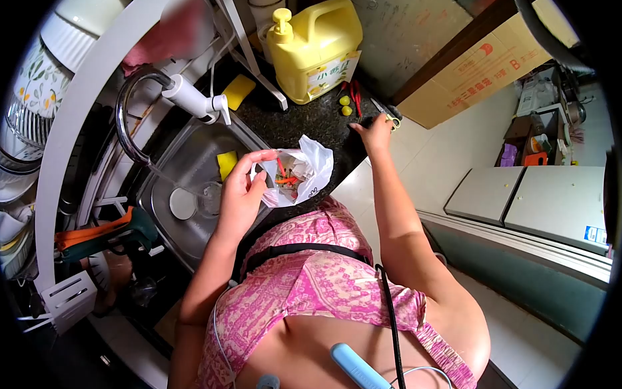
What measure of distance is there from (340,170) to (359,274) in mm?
364

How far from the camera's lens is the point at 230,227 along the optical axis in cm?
26.9

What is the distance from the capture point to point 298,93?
1.521 feet

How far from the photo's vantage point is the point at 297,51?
0.298 m

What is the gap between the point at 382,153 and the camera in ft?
1.411

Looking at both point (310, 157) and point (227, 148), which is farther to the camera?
point (227, 148)

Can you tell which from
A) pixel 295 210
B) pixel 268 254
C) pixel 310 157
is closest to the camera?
pixel 268 254

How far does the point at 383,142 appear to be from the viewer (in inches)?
17.60

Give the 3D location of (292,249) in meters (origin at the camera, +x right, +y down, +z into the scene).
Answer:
(-0.033, 0.098, 0.358)

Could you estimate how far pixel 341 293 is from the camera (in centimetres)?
20.5

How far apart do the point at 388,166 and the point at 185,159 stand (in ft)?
2.084

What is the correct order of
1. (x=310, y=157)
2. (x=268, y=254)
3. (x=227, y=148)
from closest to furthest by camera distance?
(x=268, y=254) → (x=310, y=157) → (x=227, y=148)

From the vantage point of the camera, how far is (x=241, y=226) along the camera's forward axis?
10.85 inches

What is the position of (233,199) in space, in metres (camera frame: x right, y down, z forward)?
(-0.106, 0.007, 0.267)

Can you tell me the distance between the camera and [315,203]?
0.562 metres

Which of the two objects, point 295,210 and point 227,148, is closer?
point 295,210

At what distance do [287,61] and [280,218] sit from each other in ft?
1.269

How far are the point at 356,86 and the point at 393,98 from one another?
0.372 ft

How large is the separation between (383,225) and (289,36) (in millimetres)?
397

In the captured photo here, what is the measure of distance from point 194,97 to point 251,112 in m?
0.181

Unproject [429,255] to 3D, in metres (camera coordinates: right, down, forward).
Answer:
(0.177, 0.090, 0.262)

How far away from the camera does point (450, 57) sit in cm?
24.6
